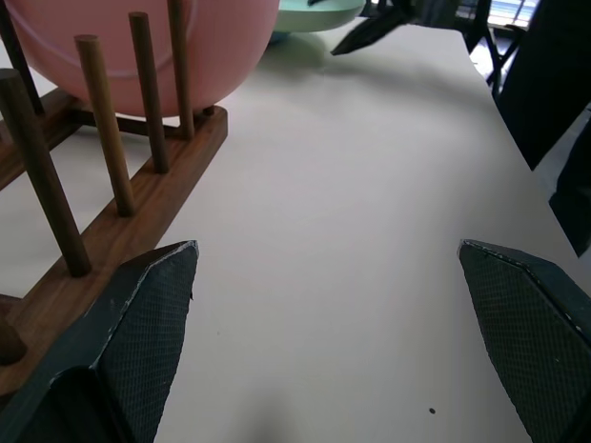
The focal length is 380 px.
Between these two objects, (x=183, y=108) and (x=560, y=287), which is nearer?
(x=560, y=287)

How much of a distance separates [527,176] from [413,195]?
102 mm

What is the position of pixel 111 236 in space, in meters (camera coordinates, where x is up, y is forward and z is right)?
(-0.007, 0.170, -0.084)

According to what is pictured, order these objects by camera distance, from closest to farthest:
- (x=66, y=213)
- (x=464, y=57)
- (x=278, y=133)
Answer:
(x=66, y=213) < (x=278, y=133) < (x=464, y=57)

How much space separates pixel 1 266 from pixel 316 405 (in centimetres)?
15.7

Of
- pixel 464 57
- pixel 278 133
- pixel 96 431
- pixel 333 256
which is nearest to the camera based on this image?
pixel 96 431

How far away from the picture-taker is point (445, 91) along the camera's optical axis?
0.39m

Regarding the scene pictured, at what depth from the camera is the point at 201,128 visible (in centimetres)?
25.1

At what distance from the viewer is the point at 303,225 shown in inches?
8.30

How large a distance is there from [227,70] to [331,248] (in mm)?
125

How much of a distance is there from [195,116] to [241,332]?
0.17 m

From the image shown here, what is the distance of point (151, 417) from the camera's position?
69 millimetres

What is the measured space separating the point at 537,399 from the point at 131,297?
7.8 cm

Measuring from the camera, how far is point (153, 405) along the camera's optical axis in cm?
7.0

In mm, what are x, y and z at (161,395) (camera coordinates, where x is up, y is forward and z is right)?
(-35, 74, -27)

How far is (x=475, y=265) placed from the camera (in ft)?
0.31

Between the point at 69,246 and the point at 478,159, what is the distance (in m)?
0.28

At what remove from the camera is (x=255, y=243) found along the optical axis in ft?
0.65

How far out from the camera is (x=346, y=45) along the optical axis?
0.41 meters

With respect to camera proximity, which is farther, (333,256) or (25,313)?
(333,256)

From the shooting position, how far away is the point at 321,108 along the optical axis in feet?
1.07

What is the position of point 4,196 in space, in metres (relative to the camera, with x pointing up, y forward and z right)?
(0.014, 0.206, -0.162)

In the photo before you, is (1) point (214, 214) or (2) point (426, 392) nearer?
(2) point (426, 392)
